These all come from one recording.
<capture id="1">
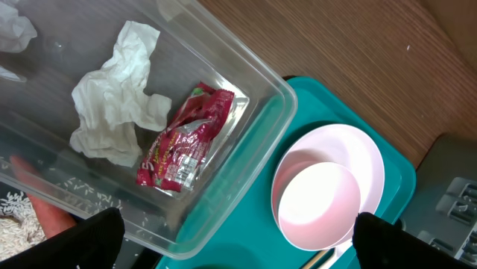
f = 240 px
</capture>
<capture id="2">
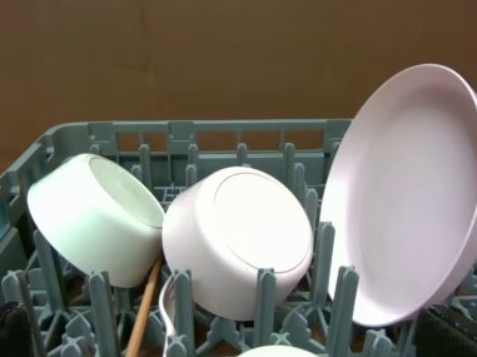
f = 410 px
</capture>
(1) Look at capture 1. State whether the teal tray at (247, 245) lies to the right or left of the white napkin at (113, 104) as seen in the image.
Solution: right
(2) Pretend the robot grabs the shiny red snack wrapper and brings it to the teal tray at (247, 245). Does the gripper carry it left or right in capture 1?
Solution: right
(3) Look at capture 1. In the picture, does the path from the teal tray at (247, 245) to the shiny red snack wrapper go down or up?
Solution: up
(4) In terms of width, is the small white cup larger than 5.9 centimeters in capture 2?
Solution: Yes
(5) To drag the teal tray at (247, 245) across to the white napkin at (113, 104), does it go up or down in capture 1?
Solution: up
